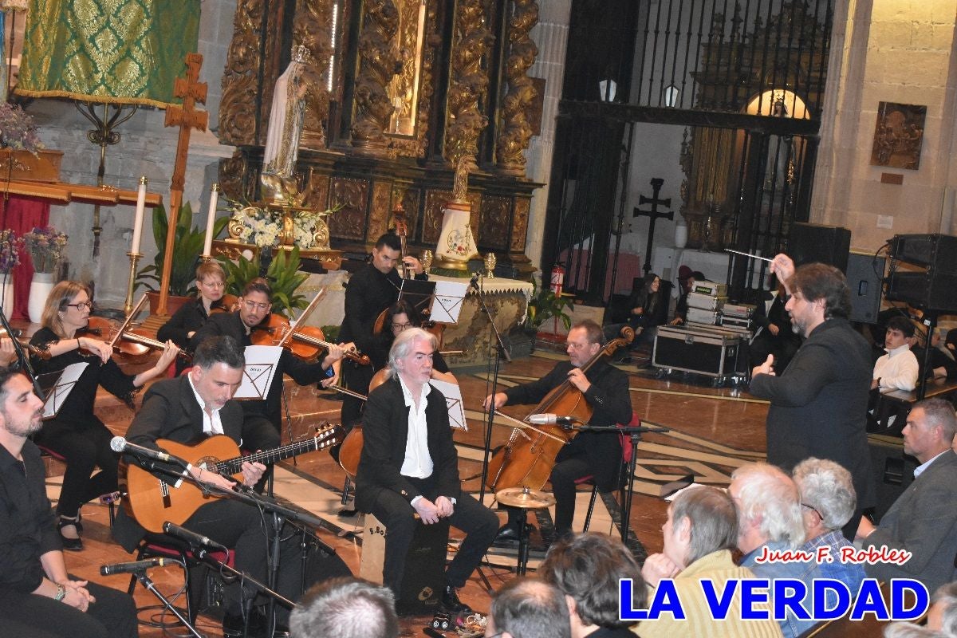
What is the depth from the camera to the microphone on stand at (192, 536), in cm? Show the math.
Edge pixels: (164, 523), (226, 550)
True span across the view ~ 22.5 cm
Apparent span = sqrt((226 - 164)**2 + (550 - 523)**2) = 68 px
Focal length ~ 1210 px
Distance = focal length * true span / apparent span = 1210 * 22.5 / 68 = 400.4 cm
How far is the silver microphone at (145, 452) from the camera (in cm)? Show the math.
Edge pixels: (109, 444), (174, 457)
True span across the view ~ 21.2 cm
Apparent span = sqrt((174 - 109)**2 + (457 - 444)**2) = 66 px
Distance = focal length * true span / apparent span = 1210 * 21.2 / 66 = 388.7 cm
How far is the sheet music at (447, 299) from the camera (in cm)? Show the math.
Edge pixels: (453, 280), (445, 323)
True span across the view ~ 29.1 cm
Apparent span = sqrt((453 - 445)**2 + (323 - 280)**2) = 44 px
Distance = focal length * true span / apparent span = 1210 * 29.1 / 44 = 800.2 cm
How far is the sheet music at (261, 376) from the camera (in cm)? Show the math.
Edge pixels: (264, 345), (251, 400)
True span across the view ~ 28.8 cm
Apparent span = sqrt((264 - 251)**2 + (400 - 345)**2) = 57 px
Distance = focal length * true span / apparent span = 1210 * 28.8 / 57 = 611.4 cm
